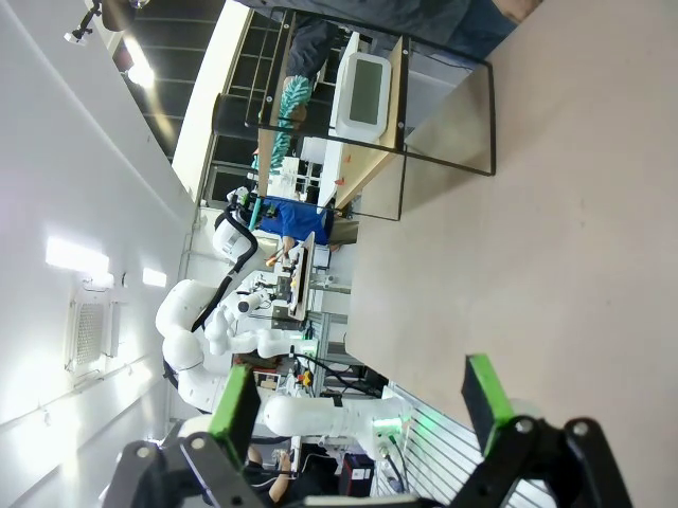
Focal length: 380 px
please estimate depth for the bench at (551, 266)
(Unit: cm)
The depth is 38.5 cm.
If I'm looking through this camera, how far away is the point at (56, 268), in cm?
Approximately 215.0 cm.
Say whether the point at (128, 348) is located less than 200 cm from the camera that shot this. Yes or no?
no
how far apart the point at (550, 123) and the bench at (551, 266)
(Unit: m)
approx 0.178 m
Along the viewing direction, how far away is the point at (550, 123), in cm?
Around 40.0 cm.
